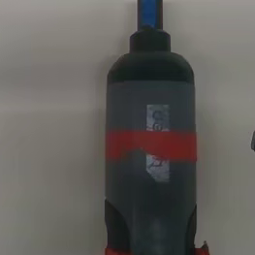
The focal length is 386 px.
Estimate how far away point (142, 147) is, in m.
0.129
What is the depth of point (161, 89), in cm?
13.1
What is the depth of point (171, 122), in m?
0.130
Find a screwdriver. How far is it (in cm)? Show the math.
Location: (151, 195)
Edge pixels: (105, 167), (196, 167)
Apparent span = 196 - 105 = 91 px
Actual span: about 3.2 cm
Distance = focal length * actual span / apparent span = 386 * 3.2 / 91 = 13.6 cm
